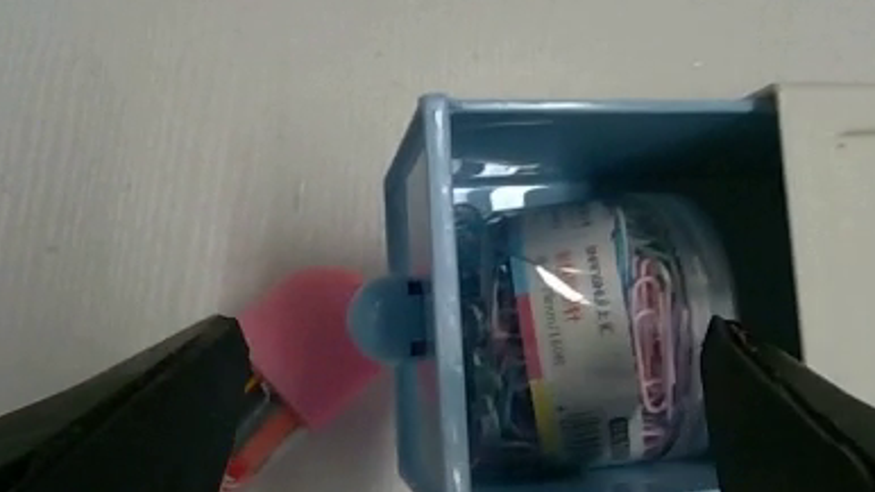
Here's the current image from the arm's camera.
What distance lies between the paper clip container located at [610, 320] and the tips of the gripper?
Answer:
33 millimetres
